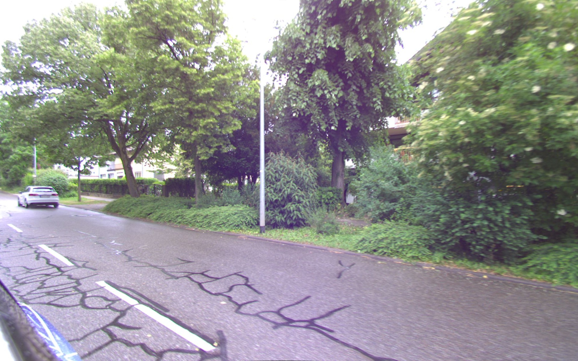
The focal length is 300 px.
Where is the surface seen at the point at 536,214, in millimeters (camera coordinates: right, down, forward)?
(4602, 626, 5499)

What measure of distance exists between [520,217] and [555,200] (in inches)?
33.0

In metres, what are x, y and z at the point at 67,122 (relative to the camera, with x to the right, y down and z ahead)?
(-12.39, -3.16, 17.12)

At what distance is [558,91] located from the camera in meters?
5.06

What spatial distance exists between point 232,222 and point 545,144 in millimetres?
8562

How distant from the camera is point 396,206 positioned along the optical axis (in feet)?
25.3

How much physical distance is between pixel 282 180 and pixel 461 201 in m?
5.72

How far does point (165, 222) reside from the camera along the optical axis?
42.6 feet

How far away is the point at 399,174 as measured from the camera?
339 inches

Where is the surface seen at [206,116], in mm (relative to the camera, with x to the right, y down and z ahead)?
(-2965, -2325, 11373)

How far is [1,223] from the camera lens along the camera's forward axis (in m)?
12.2

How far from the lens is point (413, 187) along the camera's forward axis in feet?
25.0

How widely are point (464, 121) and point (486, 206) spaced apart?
1.79 meters

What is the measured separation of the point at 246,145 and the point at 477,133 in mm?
13452

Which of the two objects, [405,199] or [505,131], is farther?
[405,199]

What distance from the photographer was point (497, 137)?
16.6ft

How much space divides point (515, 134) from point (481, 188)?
53.7 inches

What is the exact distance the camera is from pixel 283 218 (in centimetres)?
1034

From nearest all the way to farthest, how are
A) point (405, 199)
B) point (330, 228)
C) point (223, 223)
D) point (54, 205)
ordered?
point (405, 199) → point (330, 228) → point (223, 223) → point (54, 205)

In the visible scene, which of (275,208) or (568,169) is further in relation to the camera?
(275,208)

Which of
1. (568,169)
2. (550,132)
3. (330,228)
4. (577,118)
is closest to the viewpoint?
(577,118)

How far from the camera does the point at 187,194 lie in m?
21.3

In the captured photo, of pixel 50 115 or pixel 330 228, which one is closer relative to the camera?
pixel 330 228
